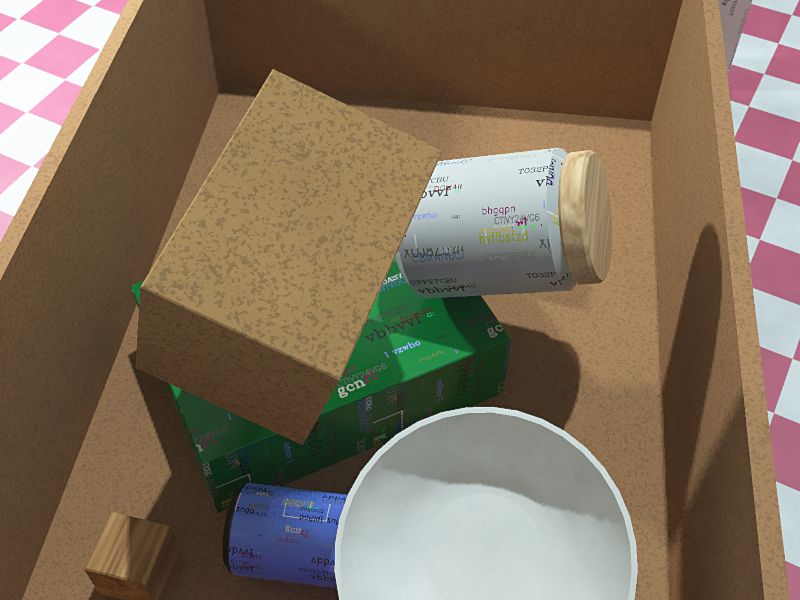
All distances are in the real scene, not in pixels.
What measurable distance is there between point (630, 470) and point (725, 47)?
0.406 m

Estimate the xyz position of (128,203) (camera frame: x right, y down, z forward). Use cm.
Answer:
(-18.9, -6.7, 67.3)

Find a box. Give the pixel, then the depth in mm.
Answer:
(281, 257), 444 mm

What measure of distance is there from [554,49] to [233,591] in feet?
1.605

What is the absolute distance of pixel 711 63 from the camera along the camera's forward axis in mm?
617

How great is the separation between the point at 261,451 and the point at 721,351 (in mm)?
267

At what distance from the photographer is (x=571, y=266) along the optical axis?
0.549 meters

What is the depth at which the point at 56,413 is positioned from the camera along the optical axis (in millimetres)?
592

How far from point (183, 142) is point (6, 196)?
0.496ft

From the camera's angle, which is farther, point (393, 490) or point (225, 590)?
point (225, 590)

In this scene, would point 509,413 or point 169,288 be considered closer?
point 169,288

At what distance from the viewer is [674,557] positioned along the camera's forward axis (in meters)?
0.571

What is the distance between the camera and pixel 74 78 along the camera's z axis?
0.877m

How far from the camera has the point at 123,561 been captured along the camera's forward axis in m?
0.547

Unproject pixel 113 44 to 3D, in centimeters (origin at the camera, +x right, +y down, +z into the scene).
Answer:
(-18.7, -16.7, 63.2)

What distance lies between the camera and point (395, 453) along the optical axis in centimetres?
51.1

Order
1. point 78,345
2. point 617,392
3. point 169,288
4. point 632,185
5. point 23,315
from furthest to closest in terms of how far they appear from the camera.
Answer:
1. point 632,185
2. point 617,392
3. point 78,345
4. point 23,315
5. point 169,288

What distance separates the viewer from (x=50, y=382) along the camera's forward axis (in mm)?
579
